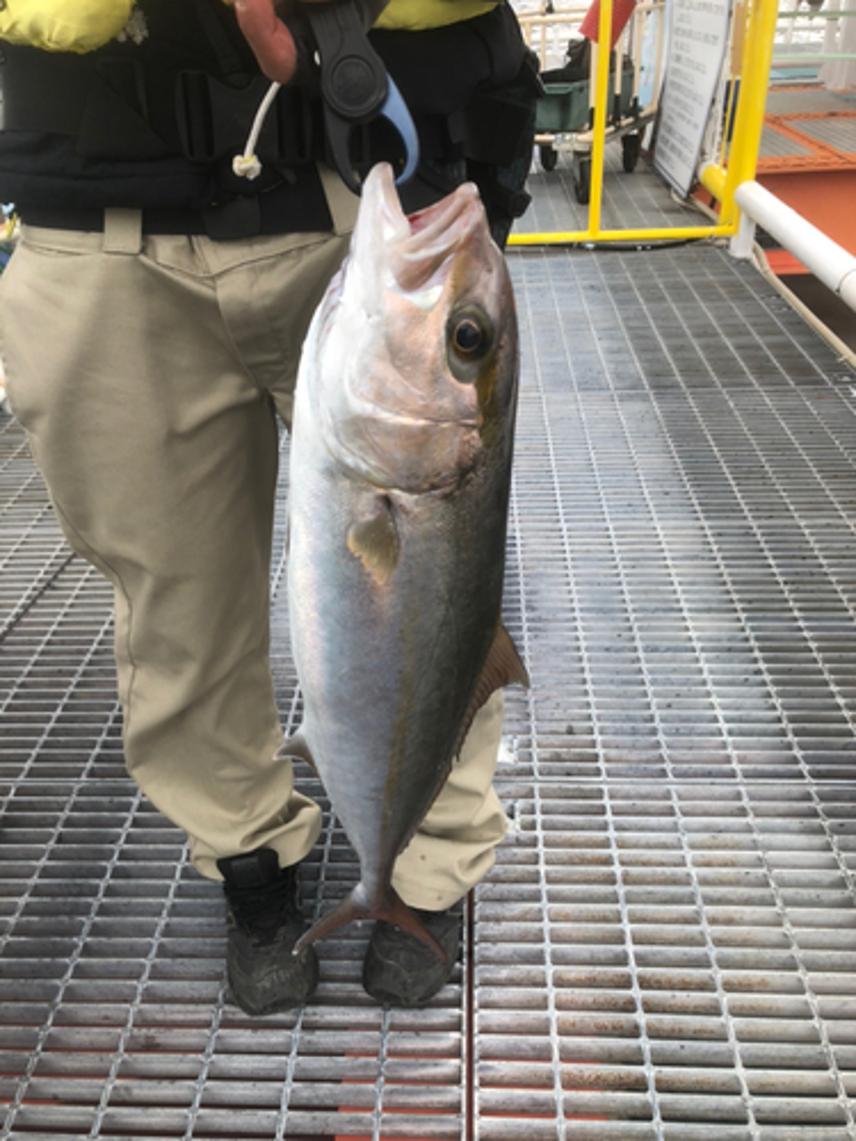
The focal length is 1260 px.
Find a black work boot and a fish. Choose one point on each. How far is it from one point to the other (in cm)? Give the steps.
Black work boot: pixel (265, 934), depth ≈ 166.3 cm
Fish: pixel (400, 521), depth ≈ 125.3 cm
Offset across the image ≈ 56.2 cm
Depth offset = 166.3 - 125.3 = 41.0 cm
Straight-line distance = sqrt(offset across the image^2 + depth offset^2) = sqrt(56.2^2 + 41.0^2) = 69.6 cm
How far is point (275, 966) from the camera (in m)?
1.636
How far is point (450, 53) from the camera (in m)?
1.357
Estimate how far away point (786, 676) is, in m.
2.161
